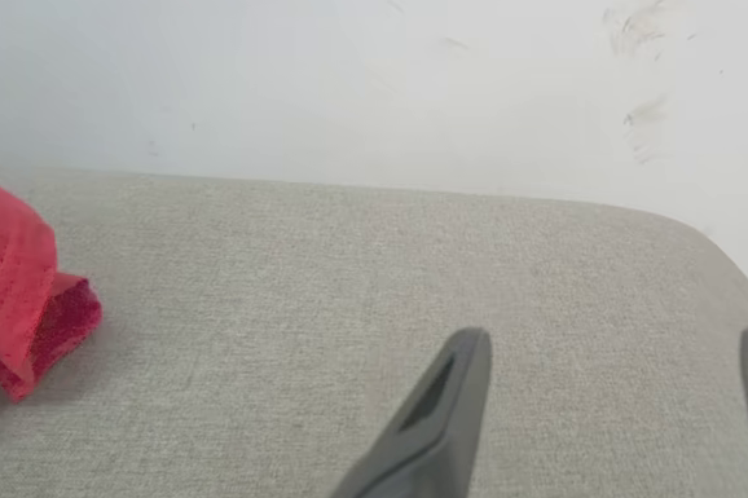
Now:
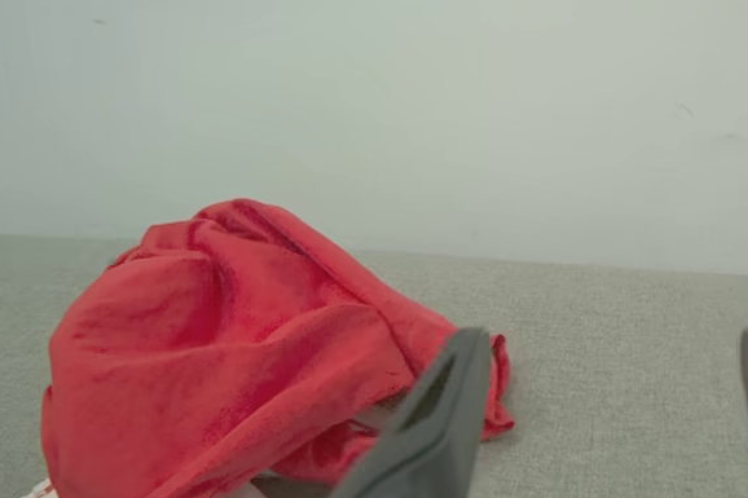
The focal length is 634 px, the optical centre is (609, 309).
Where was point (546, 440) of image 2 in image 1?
[128, 383]
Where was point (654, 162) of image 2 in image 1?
[360, 66]
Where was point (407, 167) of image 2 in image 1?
[39, 59]
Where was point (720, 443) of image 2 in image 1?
[352, 371]
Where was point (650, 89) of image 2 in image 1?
out of view
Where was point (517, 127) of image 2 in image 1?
[183, 14]
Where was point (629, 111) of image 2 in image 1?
[324, 4]
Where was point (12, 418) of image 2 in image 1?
out of view
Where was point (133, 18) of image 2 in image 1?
out of view
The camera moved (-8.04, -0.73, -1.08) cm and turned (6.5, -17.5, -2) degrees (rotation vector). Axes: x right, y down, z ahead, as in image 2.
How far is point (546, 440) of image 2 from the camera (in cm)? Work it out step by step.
Match in image 1: (128, 383)
Lens distortion: too large to triangulate
Depth ≈ 30.2 cm
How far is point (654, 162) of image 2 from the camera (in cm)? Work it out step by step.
Match in image 1: (360, 66)
Lens distortion: small
Without the rotation = (360, 66) rotated by (-6.5, 17.5, 2) degrees = (577, 154)
Shift in x = 577 − 654 = -77 px
Pixels from centre = 577 − 609 = -32 px
Depth = (focal length × move right − pixels from centre × move ahead) ÷ shift = (634 × (-8.04) − (-32) × (-1.08)) ÷ (-77) = (-5097.36 − 34.56) ÷ (-77) = -5131.92 ÷ (-77) = 66.6 cm
